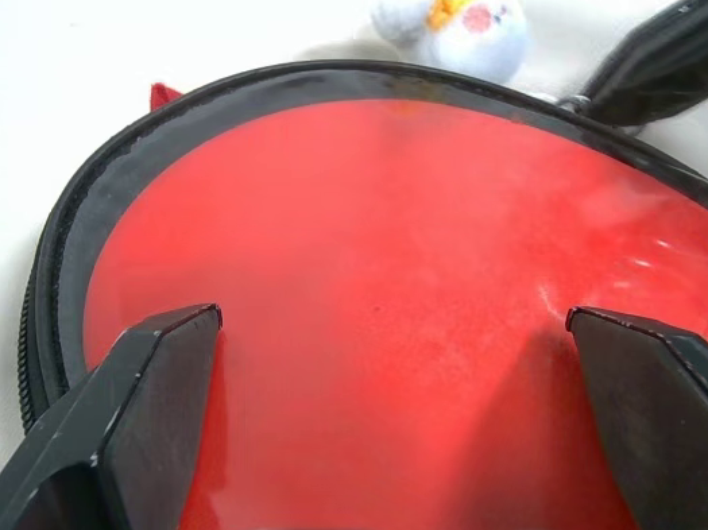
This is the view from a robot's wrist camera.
(1) Estimate the distance between the camera and the spot at <606, 74>. I need it in centimeters.
Solution: 18.3
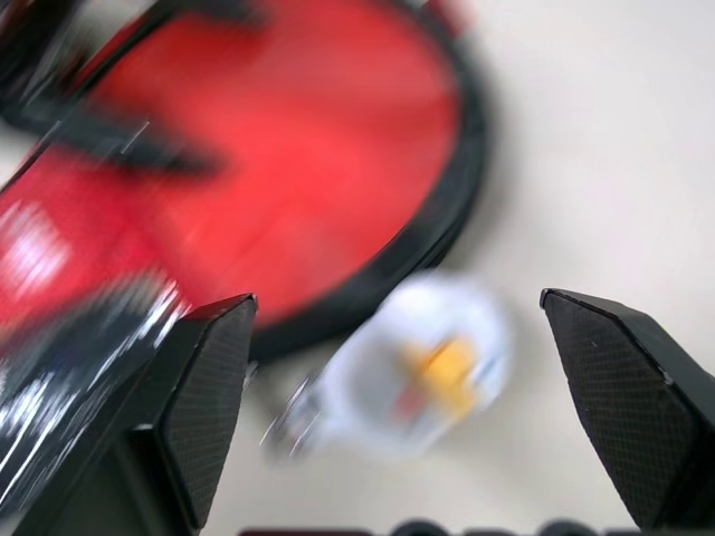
(2) Estimate the distance between the camera and the spot at <31, 269>. I need it in centimeters.
Solution: 17.1
